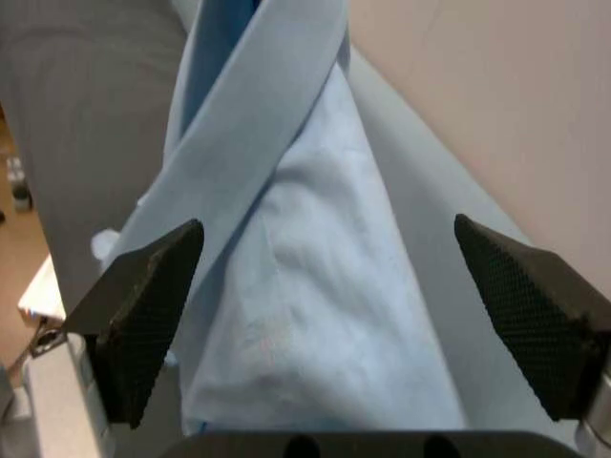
Camera-to-point (75, 21) range (inches)? No need to be exact.
39 inches
From where this photo was taken, how far away is point (442, 290) (inches)? No need to be exact.
27 inches
Point (474, 187) or point (45, 94), farther from camera?
point (45, 94)
